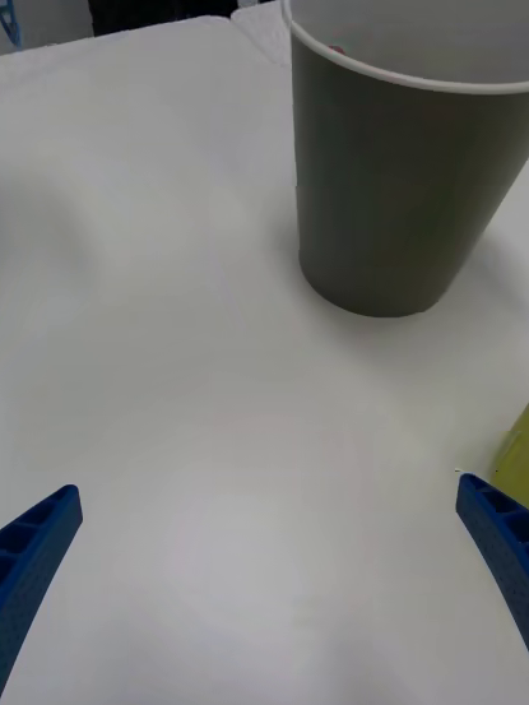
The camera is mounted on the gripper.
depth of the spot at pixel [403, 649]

308mm.

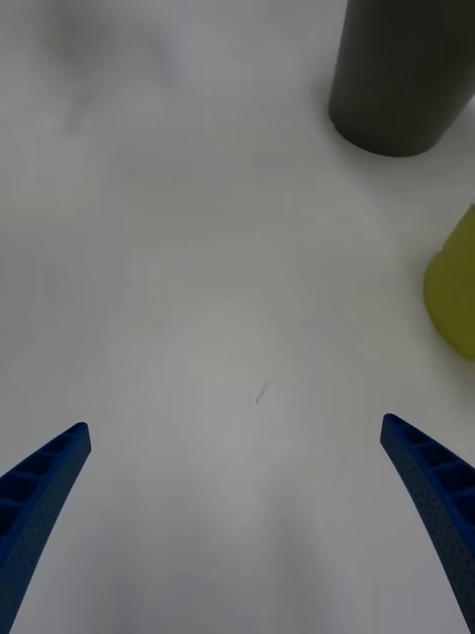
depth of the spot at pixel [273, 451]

323mm.

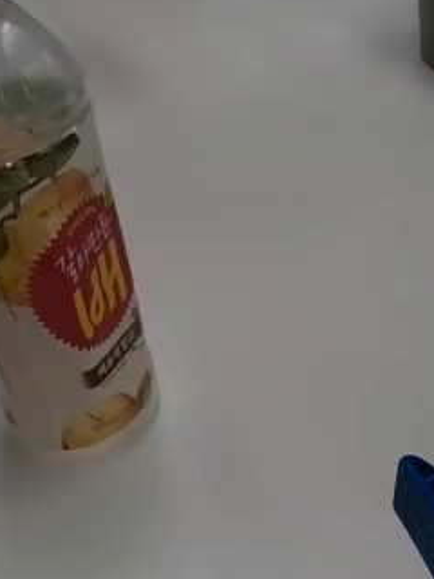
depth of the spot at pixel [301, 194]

419mm.

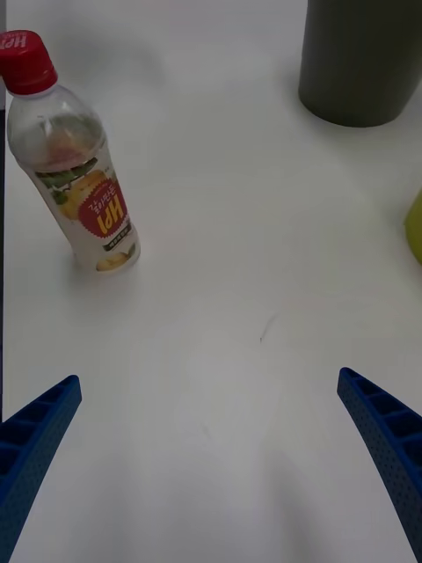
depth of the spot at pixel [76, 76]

538mm.

